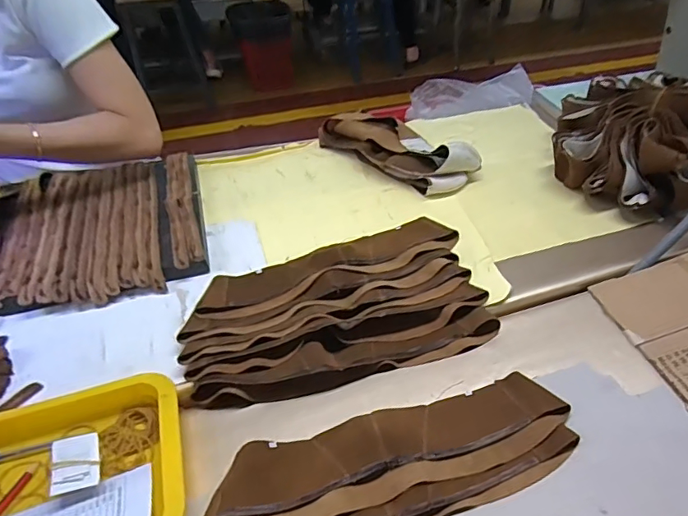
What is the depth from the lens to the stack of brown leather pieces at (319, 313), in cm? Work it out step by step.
Edges: (177, 362), (470, 278)
Physical size across the line of sight: about 39.0 cm
Size in the image = sqrt((470 - 177)^2 + (362 - 278)^2) = 305 px
Focal length: about 500 px
Depth = focal length * physical size / size in the image = 500 * 39.0 / 305 = 63.9 cm
